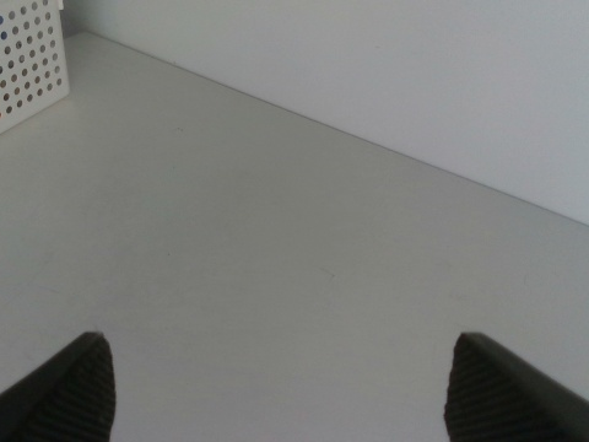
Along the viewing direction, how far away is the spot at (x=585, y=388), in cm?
42 centimetres

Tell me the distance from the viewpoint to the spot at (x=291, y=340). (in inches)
17 inches

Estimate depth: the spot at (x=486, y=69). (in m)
0.54 metres

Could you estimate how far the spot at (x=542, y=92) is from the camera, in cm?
52 centimetres

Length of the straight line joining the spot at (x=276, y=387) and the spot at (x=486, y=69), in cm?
35 centimetres

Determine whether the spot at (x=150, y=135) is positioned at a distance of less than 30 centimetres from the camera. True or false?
false

